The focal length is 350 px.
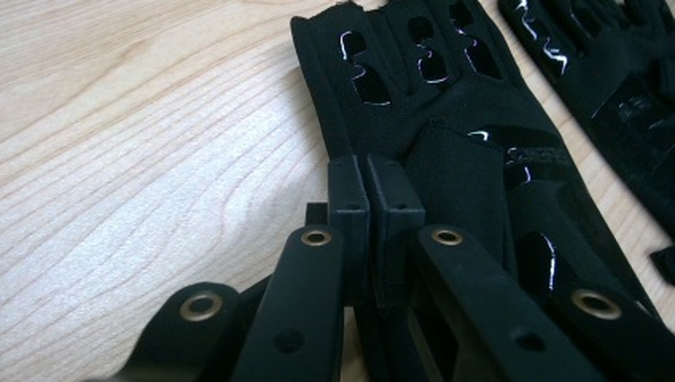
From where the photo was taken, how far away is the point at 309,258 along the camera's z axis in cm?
6.8

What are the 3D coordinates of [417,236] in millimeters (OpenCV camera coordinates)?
(17, 10, 74)

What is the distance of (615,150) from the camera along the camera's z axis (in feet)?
0.481

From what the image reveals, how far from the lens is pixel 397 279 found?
0.083 m

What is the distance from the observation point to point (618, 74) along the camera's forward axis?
0.529 ft

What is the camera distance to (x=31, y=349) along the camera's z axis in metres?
0.087

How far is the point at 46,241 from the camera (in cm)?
9.8

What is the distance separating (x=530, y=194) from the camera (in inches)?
4.65

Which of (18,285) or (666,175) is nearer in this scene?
(18,285)

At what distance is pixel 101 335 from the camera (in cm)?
9.1

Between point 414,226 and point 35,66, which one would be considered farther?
point 35,66

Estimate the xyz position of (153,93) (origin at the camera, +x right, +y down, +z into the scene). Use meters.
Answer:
(-0.065, -0.035, 0.122)

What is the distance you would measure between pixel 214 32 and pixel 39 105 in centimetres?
6.5

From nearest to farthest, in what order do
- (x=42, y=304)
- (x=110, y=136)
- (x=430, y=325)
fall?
(x=430, y=325) → (x=42, y=304) → (x=110, y=136)

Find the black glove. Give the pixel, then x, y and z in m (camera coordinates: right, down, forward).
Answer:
[446,120], at (0.039, -0.026, 0.124)

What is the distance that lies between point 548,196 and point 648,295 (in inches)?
1.90

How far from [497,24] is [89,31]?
180 millimetres

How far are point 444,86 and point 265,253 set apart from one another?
92mm
